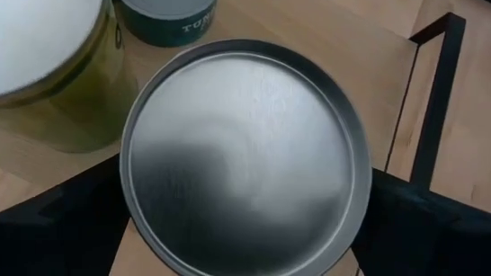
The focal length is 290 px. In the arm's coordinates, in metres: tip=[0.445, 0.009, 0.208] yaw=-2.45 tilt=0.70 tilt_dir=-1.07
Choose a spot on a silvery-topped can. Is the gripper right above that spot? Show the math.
Silvery-topped can: at (24, 66)
Where the gripper would land: (236, 167)
Gap right in the image ≈ -0.064 m
Gap up in the image ≈ 0.020 m
Image right, in the arm's axes = (cos(yaw), sin(yaw)) = (cos(-2.45), sin(-2.45)) = (-0.770, -0.638)
Image up, in the arm's axes = (-sin(yaw), cos(yaw)) = (0.638, -0.770)
Move = gap right × image right + gap up × image up = -0.064 × (-0.770, -0.638) + 0.020 × (0.638, -0.770) = (0.062, 0.025) m
New position = tip + move = (0.445, 0.009) + (0.062, 0.025) = (0.507, 0.034) m
Distance to move = √(0.062² + 0.025²) = 0.067 m
Lined up (within 0.02 m)? 0.067 ≥ 0.02, so no
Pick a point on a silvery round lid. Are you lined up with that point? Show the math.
Silvery round lid: at (11, 3)
Where the gripper would land: (236, 167)
Gap right in the image ≈ -0.070 m
Gap up in the image ≈ 0.039 m
Image right, in the arm's axes = (cos(yaw), sin(yaw)) = (cos(-2.45), sin(-2.45)) = (-0.770, -0.638)
Image up, in the arm's axes = (-sin(yaw), cos(yaw)) = (0.638, -0.770)
Move = gap right × image right + gap up × image up = -0.070 × (-0.770, -0.638) + 0.039 × (0.638, -0.770) = (0.079, 0.015) m
New position = tip + move = (0.445, 0.009) + (0.079, 0.015) = (0.524, 0.024) m
Distance to move = √(0.079² + 0.015²) = 0.080 m
Lined up (within 0.02 m)? 0.080 ≥ 0.02, so no
